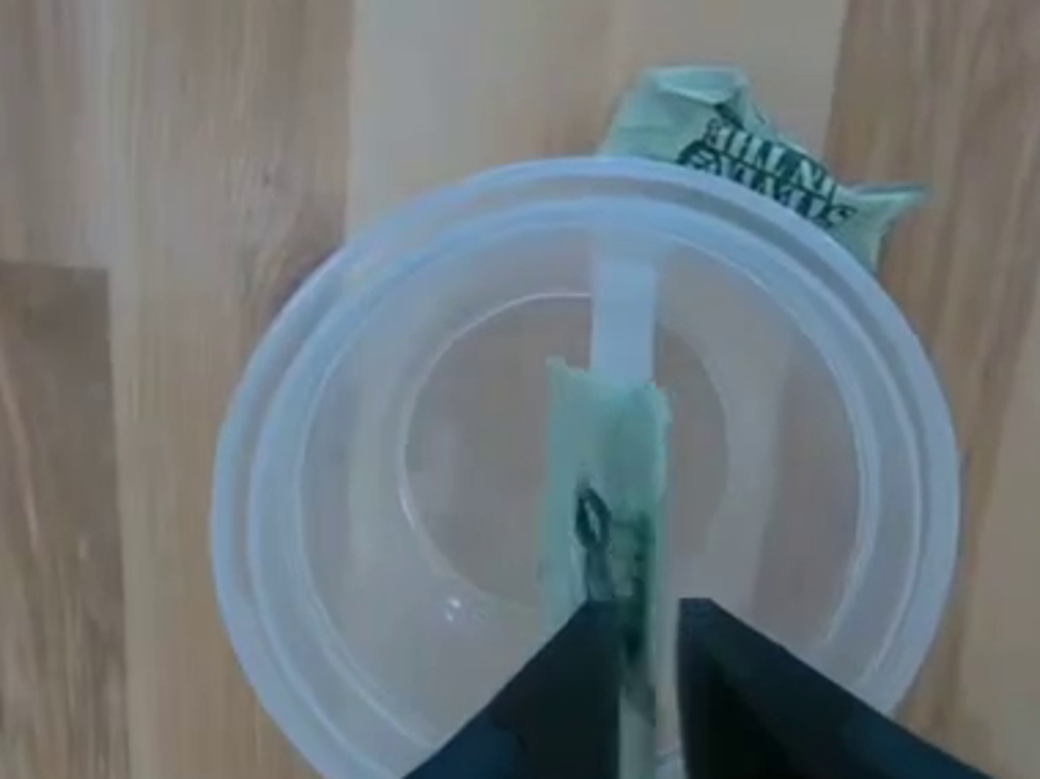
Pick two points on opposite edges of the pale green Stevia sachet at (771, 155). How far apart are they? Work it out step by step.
Real size ~ 5.6 cm
Endpoints: (626, 93), (906, 213)
Apparent size = sqrt((906 - 626)**2 + (213 - 93)**2) = 305 px
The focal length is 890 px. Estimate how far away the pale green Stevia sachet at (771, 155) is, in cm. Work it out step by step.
Distance = focal length * real size / apparent size = 890 * 5.6 / 305 = 16.3 cm
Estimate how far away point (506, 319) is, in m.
0.171
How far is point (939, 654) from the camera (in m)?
0.197
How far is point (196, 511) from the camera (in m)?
0.178
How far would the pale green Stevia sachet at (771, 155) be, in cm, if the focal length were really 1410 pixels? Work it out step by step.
Distance = focal length * real size / apparent size = 1410 * 5.6 / 305 = 25.9 cm
